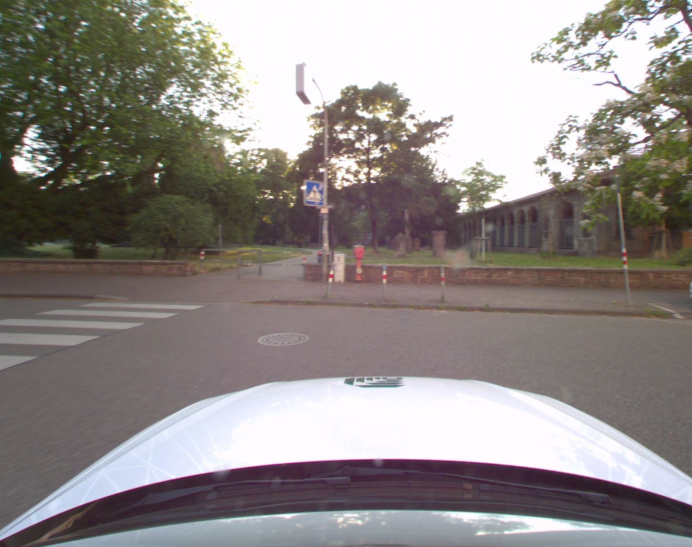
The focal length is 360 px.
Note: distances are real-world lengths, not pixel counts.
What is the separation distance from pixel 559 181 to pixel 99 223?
1782cm

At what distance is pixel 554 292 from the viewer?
34.2 feet

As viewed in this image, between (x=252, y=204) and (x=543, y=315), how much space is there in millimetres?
21589

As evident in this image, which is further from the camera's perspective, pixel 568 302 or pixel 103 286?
pixel 103 286

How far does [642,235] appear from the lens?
2385 centimetres

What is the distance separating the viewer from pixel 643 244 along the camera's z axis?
2389 centimetres

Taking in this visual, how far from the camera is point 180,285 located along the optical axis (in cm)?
1244

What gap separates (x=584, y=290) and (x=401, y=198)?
58.0ft

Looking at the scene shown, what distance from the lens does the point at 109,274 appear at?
14.2 metres

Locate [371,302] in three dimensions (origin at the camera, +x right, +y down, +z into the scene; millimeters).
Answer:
(679, 705, 9285)

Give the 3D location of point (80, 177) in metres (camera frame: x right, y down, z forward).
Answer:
(-14.34, -5.18, 20.21)

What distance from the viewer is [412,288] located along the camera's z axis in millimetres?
11236

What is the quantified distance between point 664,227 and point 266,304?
74.9ft

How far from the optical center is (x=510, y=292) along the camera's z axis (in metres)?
10.5

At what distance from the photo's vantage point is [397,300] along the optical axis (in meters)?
9.41

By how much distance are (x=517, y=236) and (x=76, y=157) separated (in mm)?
38954

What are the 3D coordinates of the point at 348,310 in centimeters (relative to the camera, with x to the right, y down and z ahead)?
(9, 83, 851)

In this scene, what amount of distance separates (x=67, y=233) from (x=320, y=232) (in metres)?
39.0

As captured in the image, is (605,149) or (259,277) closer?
(605,149)

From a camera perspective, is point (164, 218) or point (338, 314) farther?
point (164, 218)

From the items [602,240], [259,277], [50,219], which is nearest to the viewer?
[259,277]

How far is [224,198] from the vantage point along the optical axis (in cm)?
2408

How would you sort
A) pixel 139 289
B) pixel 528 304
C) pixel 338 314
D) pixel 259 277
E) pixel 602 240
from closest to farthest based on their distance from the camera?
pixel 338 314, pixel 528 304, pixel 139 289, pixel 259 277, pixel 602 240
